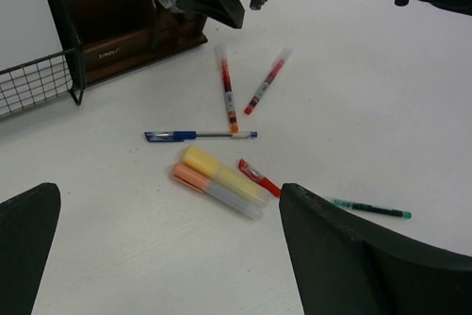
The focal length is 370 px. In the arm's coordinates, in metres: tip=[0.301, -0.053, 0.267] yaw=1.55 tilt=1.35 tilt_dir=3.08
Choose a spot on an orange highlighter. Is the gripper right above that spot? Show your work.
Orange highlighter: at (189, 177)
Spot straight below the gripper: (129, 278)
Error right in the picture ~ 0.063 m
Error up in the picture ~ 0.111 m
Picture right, in the arm's axes = (cos(yaw), sin(yaw)) = (cos(1.55), sin(1.55)) = (0.021, 1.000)
Picture up, in the arm's axes = (-sin(yaw), cos(yaw)) = (-1.000, 0.021)
Move = error right * picture right + error up * picture up = 0.063 * (0.021, 1.000) + 0.111 * (-1.000, 0.021) = (-0.110, 0.065) m
Goal = tip + move = (0.301, -0.053) + (-0.110, 0.065) = (0.191, 0.012) m
Distance to move = sqrt((-0.110)**2 + 0.065**2) = 0.128 m
Lined up (within 0.02 m)? 0.128 >= 0.02, so no
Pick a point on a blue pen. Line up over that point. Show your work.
Blue pen: at (154, 136)
Spot straight below the gripper: (129, 278)
Error right in the picture ~ 0.020 m
Error up in the picture ~ 0.167 m
Picture right, in the arm's axes = (cos(yaw), sin(yaw)) = (cos(1.55), sin(1.55)) = (0.021, 1.000)
Picture up, in the arm's axes = (-sin(yaw), cos(yaw)) = (-1.000, 0.021)
Move = error right * picture right + error up * picture up = 0.020 * (0.021, 1.000) + 0.167 * (-1.000, 0.021) = (-0.167, 0.024) m
Goal = tip + move = (0.301, -0.053) + (-0.167, 0.024) = (0.134, -0.029) m
Distance to move = sqrt((-0.167)**2 + 0.024**2) = 0.169 m
Already lined up (within 0.02 m)? 0.169 >= 0.02, so no
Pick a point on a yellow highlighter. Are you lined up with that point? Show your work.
Yellow highlighter: at (197, 159)
Spot straight below the gripper: (129, 278)
Error right in the picture ~ 0.071 m
Error up in the picture ~ 0.136 m
Picture right, in the arm's axes = (cos(yaw), sin(yaw)) = (cos(1.55), sin(1.55)) = (0.021, 1.000)
Picture up, in the arm's axes = (-sin(yaw), cos(yaw)) = (-1.000, 0.021)
Move = error right * picture right + error up * picture up = 0.071 * (0.021, 1.000) + 0.136 * (-1.000, 0.021) = (-0.135, 0.074) m
Goal = tip + move = (0.301, -0.053) + (-0.135, 0.074) = (0.166, 0.021) m
Distance to move = sqrt((-0.135)**2 + 0.074**2) = 0.154 m
Lined up (within 0.02 m)? 0.154 >= 0.02, so no
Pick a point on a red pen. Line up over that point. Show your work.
Red pen: at (253, 175)
Spot straight below the gripper: (129, 278)
Error right in the picture ~ 0.147 m
Error up in the picture ~ 0.126 m
Picture right, in the arm's axes = (cos(yaw), sin(yaw)) = (cos(1.55), sin(1.55)) = (0.021, 1.000)
Picture up, in the arm's axes = (-sin(yaw), cos(yaw)) = (-1.000, 0.021)
Move = error right * picture right + error up * picture up = 0.147 * (0.021, 1.000) + 0.126 * (-1.000, 0.021) = (-0.123, 0.150) m
Goal = tip + move = (0.301, -0.053) + (-0.123, 0.150) = (0.178, 0.097) m
Distance to move = sqrt((-0.123)**2 + 0.150**2) = 0.194 m
Already lined up (within 0.02 m)? 0.194 >= 0.02, so no
